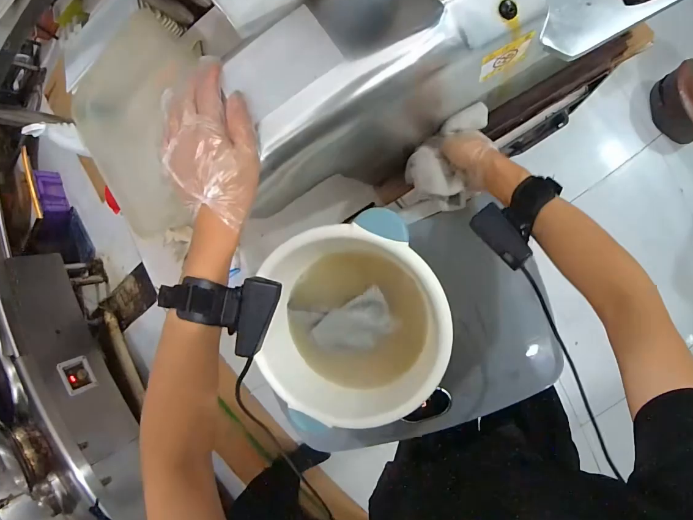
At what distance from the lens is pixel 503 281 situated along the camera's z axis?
46.4 cm

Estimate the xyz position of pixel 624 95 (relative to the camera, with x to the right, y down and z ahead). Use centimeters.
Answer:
(101.1, -58.5, 99.1)

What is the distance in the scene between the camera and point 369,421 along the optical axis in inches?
17.37

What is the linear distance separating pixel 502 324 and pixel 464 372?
0.284ft

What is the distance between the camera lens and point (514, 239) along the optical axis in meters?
0.358

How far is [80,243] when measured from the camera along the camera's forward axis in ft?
5.708

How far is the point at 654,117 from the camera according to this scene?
0.964 meters

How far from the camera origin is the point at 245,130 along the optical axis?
0.302 metres

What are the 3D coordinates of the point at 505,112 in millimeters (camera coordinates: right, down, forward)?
(256, -236, 531)

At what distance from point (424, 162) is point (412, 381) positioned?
26.9cm

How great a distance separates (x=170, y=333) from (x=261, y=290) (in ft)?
0.290

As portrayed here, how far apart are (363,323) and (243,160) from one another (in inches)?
10.53

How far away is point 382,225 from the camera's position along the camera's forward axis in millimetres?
420

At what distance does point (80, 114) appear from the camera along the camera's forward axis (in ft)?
2.130

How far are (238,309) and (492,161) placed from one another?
0.299 metres

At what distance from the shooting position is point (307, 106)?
0.308 metres

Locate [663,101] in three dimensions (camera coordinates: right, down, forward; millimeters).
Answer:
(1168, -569, 917)
